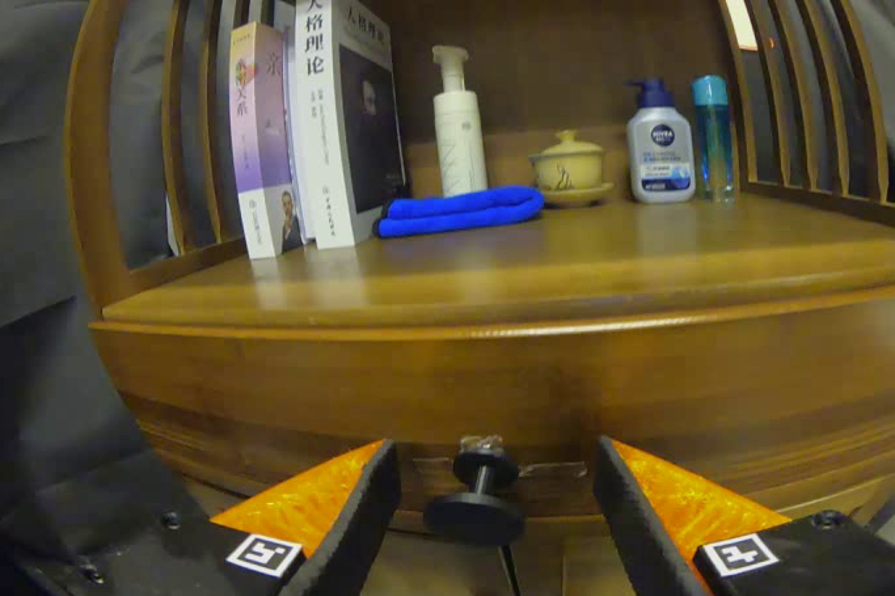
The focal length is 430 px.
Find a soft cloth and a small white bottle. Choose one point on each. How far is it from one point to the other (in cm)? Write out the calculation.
Soft cloth: at (505, 204), depth ~ 34.1 cm
Small white bottle: at (657, 132), depth ~ 35.9 cm
Gap in the image plane ~ 16.4 cm
Depth gap = 35.9 - 34.1 = 1.8 cm
Straight-line distance = sqrt(gap in the image plane**2 + depth gap**2) = sqrt(16.4**2 + 1.8**2) = 16.5 cm
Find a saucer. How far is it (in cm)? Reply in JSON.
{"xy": [564, 198], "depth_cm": 38.8}
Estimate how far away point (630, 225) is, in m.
0.278
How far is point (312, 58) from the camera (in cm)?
27.3
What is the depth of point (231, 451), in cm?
17.7
